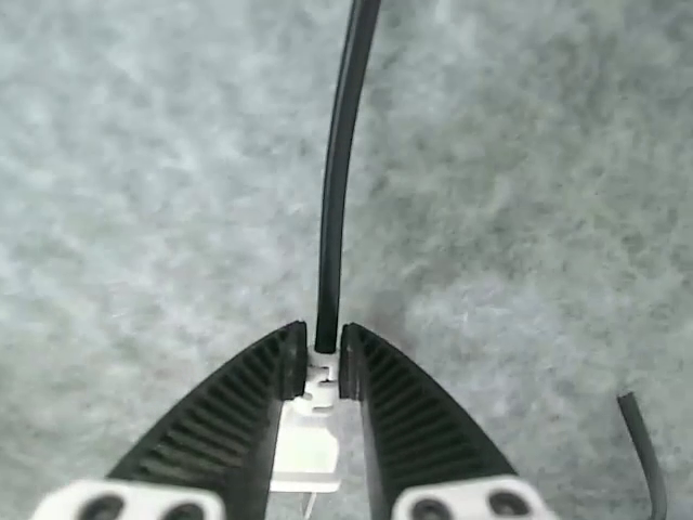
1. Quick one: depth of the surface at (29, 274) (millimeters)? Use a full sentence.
The surface at (29, 274) lies at roughly 141 millimeters from the camera.
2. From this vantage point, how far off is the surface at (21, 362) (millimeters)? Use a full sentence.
Judging by eye, the surface at (21, 362) is 159 millimeters from the camera.
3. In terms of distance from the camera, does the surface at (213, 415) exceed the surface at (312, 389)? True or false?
False.
